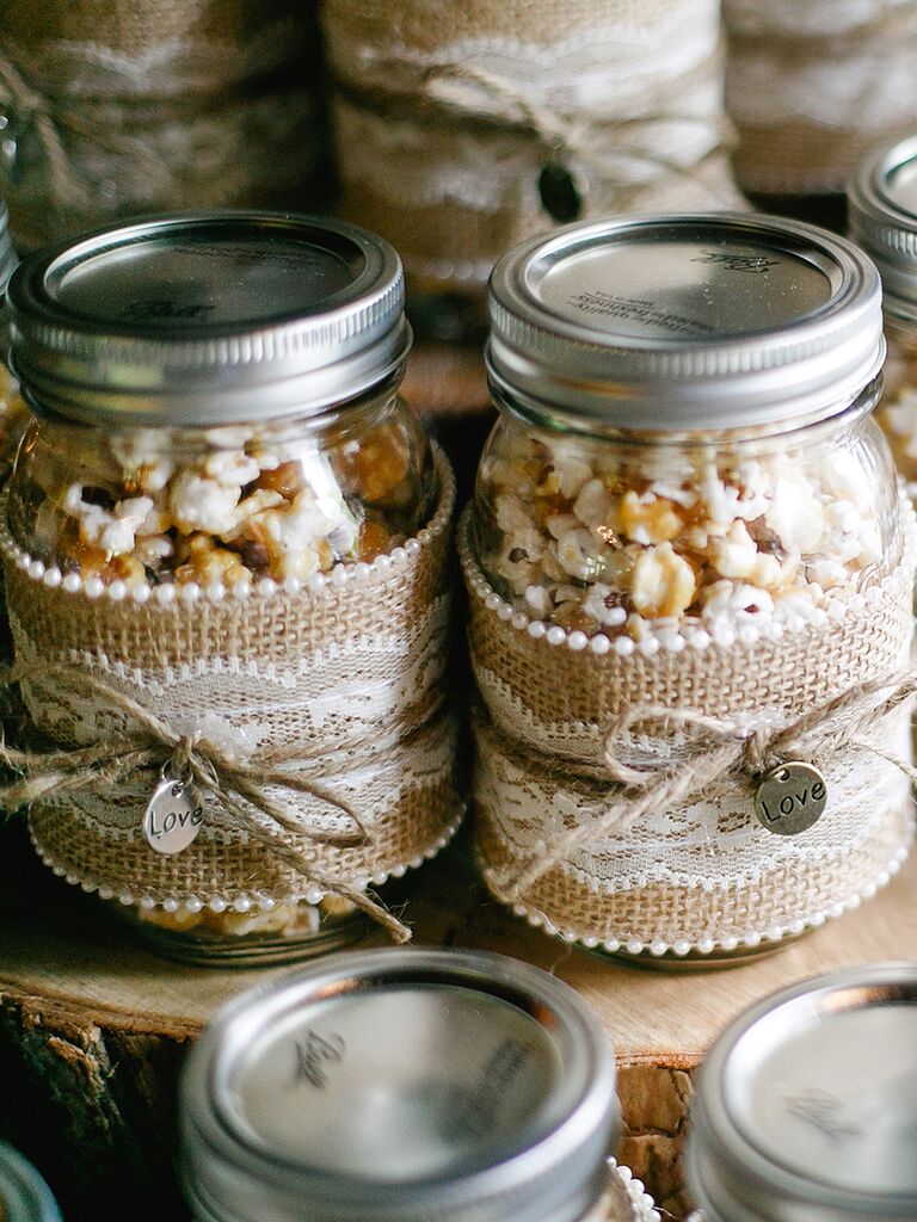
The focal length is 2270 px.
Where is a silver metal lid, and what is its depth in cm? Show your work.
Position in the image: (208, 318)
Edges: (13, 333), (402, 307)
Size in the image = sqrt((402 - 13)^2 + (333 - 307)^2) = 390 px
Actual size ≈ 7.0 cm
Distance from the camera = focal length * actual size / size in the image = 2270 * 7.0 / 390 = 40.7 cm
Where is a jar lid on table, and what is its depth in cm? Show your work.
Position in the image: (682, 322)
Edges: (492, 326), (880, 319)
Size in the image = sqrt((880 - 492)^2 + (326 - 319)^2) = 388 px
Actual size ≈ 6.9 cm
Distance from the camera = focal length * actual size / size in the image = 2270 * 6.9 / 388 = 40.4 cm
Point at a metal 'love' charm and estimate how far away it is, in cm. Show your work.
Position in the image: (172, 814)
Edges: (167, 855), (179, 777)
Size in the image = sqrt((179 - 167)^2 + (855 - 777)^2) = 79 px
Actual size ≈ 1.4 cm
Distance from the camera = focal length * actual size / size in the image = 2270 * 1.4 / 79 = 40.2 cm
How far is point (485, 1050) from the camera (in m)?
0.37
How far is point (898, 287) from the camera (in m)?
0.45
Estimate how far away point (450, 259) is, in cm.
50.3
